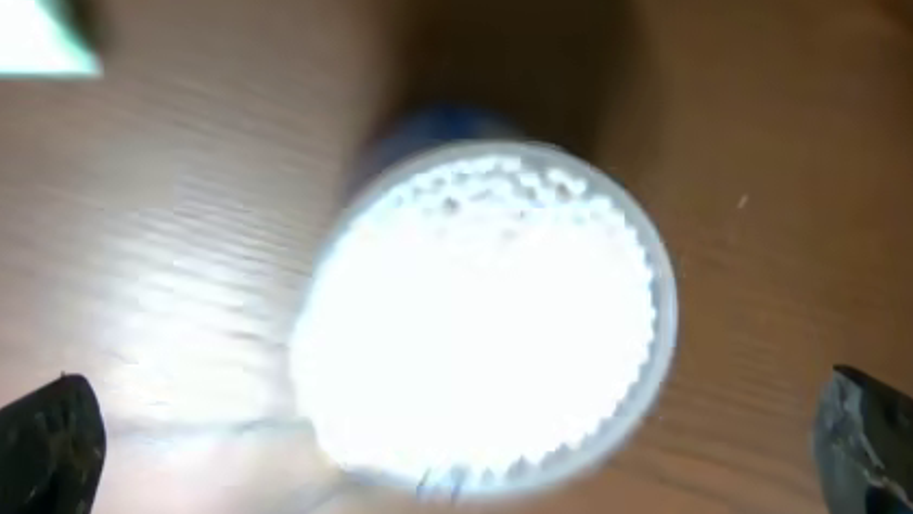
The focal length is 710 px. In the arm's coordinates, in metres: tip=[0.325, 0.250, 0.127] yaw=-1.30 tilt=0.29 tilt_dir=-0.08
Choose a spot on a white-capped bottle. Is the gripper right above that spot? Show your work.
White-capped bottle: pixel (484, 324)
Going straight down, the gripper lands at: (419, 305)
Gap right in the image: about 0.013 m
Gap up in the image: about -0.005 m
Image right, in the arm's axes = (cos(yaw), sin(yaw)) = (cos(-1.30), sin(-1.30)) = (0.267, -0.964)
Image up, in the arm's axes = (-sin(yaw), cos(yaw)) = (0.964, 0.267)
Move = gap right * image right + gap up * image up = 0.013 * (0.267, -0.964) + (-0.005) * (0.964, 0.267) = (-0.001, -0.014) m
New position = tip + move = (0.325, 0.250) + (-0.001, -0.014) = (0.324, 0.236) m
Distance to move = sqrt((-0.001)^2 + (-0.014)^2) = 0.014 m
Lined up (within 0.02 m)? 0.014 < 0.02, so yes
